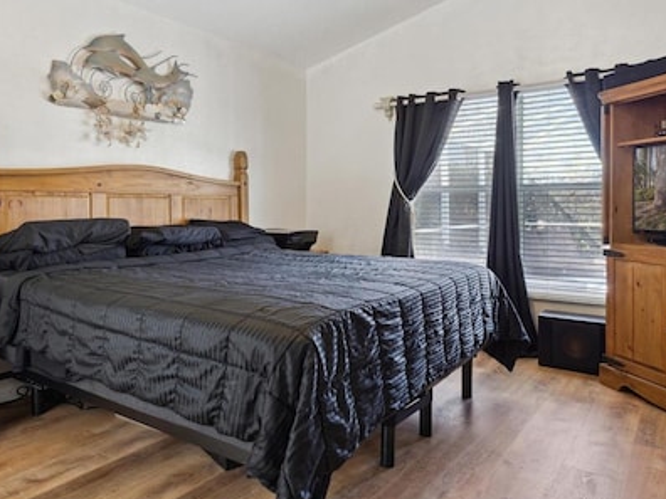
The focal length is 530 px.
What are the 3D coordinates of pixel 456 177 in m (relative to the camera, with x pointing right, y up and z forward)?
(1.02, 0.61, 4.42)

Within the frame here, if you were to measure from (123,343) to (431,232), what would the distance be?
10.2 ft

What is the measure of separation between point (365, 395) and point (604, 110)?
2.57 meters

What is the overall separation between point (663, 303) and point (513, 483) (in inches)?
59.0

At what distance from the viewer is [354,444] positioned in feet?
5.74

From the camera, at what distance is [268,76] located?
4.68 meters

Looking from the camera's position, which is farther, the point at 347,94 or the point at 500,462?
the point at 347,94

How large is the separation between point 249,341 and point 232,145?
119 inches

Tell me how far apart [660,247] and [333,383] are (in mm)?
2295

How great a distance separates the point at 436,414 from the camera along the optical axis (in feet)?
9.52

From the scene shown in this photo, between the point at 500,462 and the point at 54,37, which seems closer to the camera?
the point at 500,462

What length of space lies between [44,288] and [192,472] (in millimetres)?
1052

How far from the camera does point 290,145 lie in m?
4.97

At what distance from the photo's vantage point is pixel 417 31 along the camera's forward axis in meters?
4.43

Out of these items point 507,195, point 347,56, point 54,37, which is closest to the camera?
point 54,37

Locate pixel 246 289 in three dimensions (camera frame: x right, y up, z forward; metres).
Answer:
(-0.36, -0.16, 2.18)

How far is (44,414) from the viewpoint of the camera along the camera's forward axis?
2.81 m

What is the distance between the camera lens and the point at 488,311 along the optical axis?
2.96m

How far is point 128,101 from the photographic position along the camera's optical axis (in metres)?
3.44

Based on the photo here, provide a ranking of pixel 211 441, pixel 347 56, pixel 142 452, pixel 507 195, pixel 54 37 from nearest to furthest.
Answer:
pixel 211 441 → pixel 142 452 → pixel 54 37 → pixel 507 195 → pixel 347 56

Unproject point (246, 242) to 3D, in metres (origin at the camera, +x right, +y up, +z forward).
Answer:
(-0.64, 0.06, 3.87)

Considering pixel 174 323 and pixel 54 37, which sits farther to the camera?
pixel 54 37

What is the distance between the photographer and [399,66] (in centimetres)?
454
